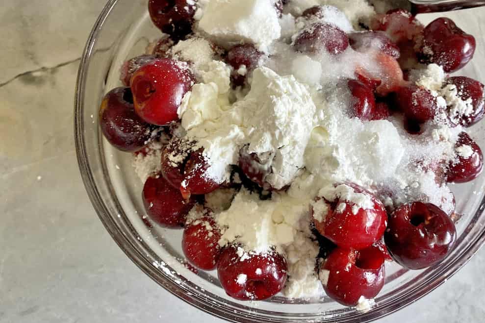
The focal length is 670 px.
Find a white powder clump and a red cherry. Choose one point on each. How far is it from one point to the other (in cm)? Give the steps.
White powder clump: at (259, 128), depth ≈ 22.5 cm
Red cherry: at (349, 217), depth ≈ 21.5 cm
Difference in the image plane ≈ 4.1 cm
Depth difference = 22.5 − 21.5 = 1.0 cm
Total distance = √(difference in the image plane² + depth difference²) = √(4.1² + 1.0²) = 4.2 cm
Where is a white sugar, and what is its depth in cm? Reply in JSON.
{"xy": [239, 17], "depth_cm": 23.7}
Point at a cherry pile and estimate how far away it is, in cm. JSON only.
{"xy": [370, 102], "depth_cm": 23.8}
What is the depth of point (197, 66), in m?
0.24
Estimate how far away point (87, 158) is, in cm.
25.6
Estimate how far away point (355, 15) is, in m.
0.27
